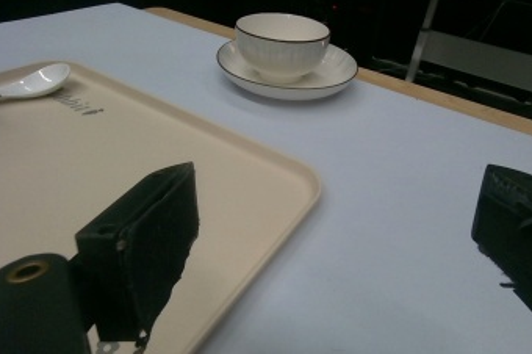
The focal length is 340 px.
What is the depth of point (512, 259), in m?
0.080
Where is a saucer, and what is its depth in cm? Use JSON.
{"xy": [327, 79], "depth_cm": 43.0}
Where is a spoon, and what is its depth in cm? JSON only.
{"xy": [44, 80], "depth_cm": 37.0}
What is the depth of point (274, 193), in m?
0.281
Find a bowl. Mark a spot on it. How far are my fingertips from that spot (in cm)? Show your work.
Where the fingertips would meet: at (328, 185), depth: about 11.2 cm
Bowl: at (263, 39), depth: about 36.6 cm
Forward = object depth - fingertip depth = 36.6 - 11.2 = 25.4 cm
Right of the fingertips: about -4.9 cm
Down from the fingertips: about -14.2 cm
Distance = sqrt(forward^2 + right^2 + down^2) = sqrt(25.4^2 + (-4.9)^2 + (-14.2)^2) = 29.5 cm
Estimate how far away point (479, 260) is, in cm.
25.0
